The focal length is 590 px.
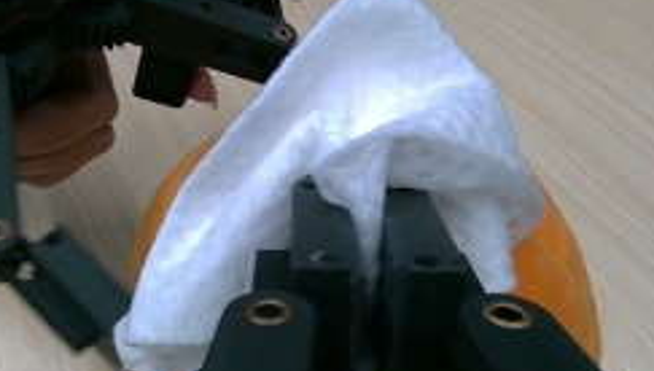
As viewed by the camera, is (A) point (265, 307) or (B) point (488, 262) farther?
(B) point (488, 262)

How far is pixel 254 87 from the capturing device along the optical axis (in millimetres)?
332

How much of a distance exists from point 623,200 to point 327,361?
0.843ft

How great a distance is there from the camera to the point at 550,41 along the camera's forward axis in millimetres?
376

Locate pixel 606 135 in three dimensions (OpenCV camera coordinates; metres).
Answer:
(0.148, -0.027, 0.318)

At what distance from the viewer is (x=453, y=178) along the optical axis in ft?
0.31

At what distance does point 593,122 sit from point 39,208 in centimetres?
29.0

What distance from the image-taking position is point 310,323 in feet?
0.22

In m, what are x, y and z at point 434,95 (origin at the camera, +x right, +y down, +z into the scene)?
(0.018, -0.015, 0.097)

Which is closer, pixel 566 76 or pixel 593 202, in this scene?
pixel 593 202

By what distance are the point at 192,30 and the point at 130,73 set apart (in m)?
0.19

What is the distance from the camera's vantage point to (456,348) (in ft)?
0.23

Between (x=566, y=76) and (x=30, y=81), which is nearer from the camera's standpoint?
(x=30, y=81)

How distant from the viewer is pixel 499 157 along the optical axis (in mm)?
94

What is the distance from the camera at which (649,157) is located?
309mm

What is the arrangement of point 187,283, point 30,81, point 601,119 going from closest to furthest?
point 187,283
point 30,81
point 601,119

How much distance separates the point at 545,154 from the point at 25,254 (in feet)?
0.84

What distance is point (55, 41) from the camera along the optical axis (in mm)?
152

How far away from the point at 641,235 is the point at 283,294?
0.829 ft

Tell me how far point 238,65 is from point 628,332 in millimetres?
187

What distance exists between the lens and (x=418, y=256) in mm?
76

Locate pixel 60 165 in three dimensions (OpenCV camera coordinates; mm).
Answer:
(-89, -7, 191)

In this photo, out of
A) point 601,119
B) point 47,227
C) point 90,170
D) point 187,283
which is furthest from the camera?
point 601,119
